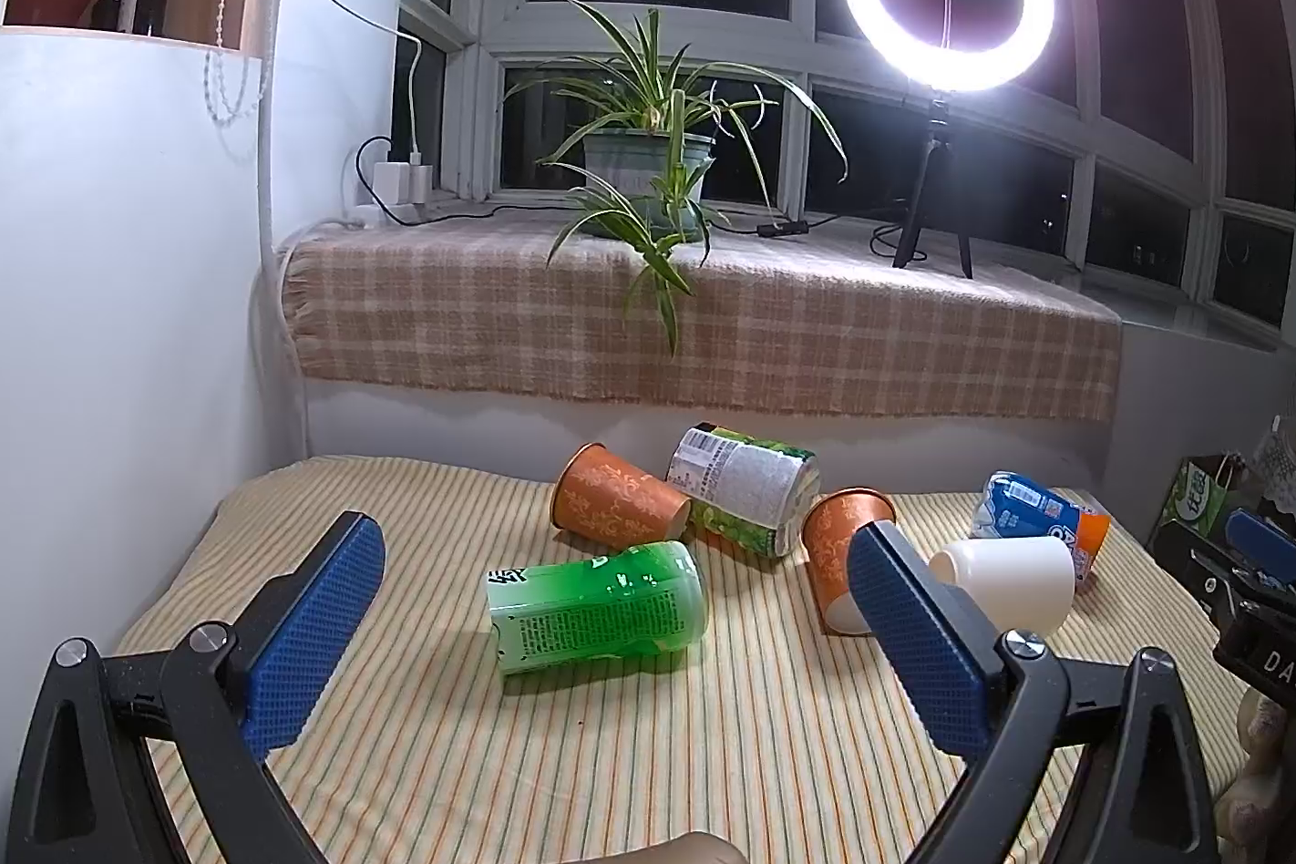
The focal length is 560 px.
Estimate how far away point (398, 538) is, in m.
0.386
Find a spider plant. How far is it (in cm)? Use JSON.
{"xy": [641, 87], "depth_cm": 55.6}
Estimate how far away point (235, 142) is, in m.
0.406
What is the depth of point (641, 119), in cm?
55.3
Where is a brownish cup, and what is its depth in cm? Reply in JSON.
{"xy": [605, 499], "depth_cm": 37.6}
